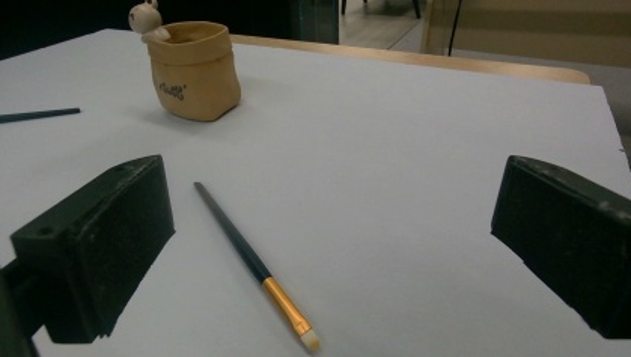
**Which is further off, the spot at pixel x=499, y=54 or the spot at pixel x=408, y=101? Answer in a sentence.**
Of the spot at pixel x=499, y=54 and the spot at pixel x=408, y=101, the one with the larger depth is the spot at pixel x=499, y=54.

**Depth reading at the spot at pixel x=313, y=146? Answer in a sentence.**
The spot at pixel x=313, y=146 lies at roughly 278 millimeters from the camera.

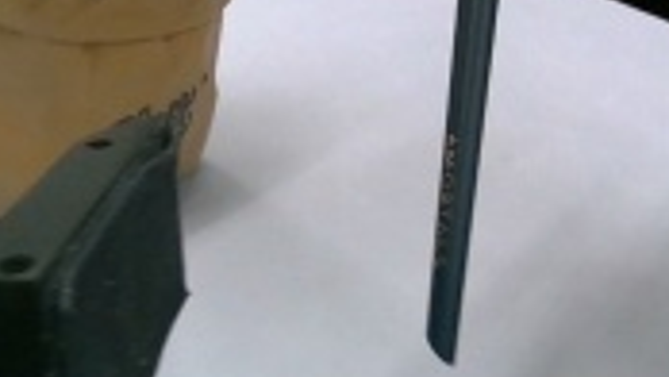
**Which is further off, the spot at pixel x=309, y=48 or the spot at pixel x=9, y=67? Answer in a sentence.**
Of the spot at pixel x=309, y=48 and the spot at pixel x=9, y=67, the one with the larger depth is the spot at pixel x=309, y=48.

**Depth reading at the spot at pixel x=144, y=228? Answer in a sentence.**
The spot at pixel x=144, y=228 lies at roughly 92 millimeters from the camera.

